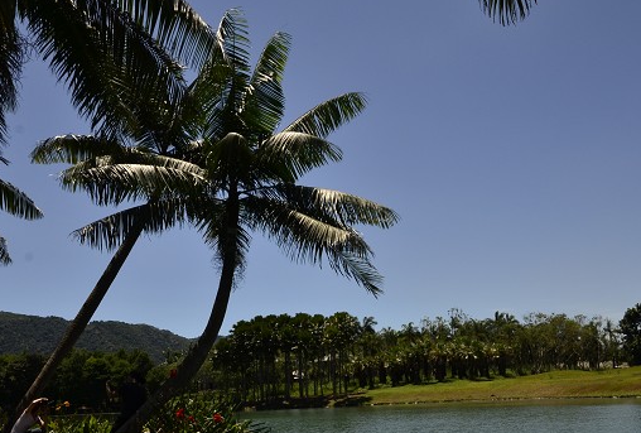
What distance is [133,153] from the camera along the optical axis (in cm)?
1679

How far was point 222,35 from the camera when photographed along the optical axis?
17.1m

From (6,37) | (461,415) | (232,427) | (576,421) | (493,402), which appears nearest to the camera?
(6,37)

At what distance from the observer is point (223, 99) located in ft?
57.6

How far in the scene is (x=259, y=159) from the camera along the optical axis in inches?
652

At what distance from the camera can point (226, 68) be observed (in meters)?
16.5

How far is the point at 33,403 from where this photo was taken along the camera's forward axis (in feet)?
51.2

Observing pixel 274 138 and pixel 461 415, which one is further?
pixel 461 415

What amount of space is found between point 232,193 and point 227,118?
1.97 metres

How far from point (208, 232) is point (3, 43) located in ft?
22.0

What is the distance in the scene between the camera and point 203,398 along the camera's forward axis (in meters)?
23.6

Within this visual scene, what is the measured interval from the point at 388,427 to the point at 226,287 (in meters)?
28.6

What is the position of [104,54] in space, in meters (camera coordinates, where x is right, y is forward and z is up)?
(-3.83, 12.84, 2.85)

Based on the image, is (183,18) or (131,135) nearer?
(183,18)

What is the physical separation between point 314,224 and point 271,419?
155 ft

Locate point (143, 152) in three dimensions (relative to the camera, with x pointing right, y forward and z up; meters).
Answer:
(-4.37, 17.69, 1.57)

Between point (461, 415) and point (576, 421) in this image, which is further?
point (461, 415)

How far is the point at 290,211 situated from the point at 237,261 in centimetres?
194

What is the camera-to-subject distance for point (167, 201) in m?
16.9

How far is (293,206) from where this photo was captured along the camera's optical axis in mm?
17079

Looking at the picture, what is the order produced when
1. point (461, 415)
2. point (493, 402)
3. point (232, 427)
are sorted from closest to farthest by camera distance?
point (232, 427)
point (461, 415)
point (493, 402)

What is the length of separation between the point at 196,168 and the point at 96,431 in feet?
28.6

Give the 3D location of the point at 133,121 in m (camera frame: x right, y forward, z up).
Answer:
(-4.21, 16.19, 2.11)
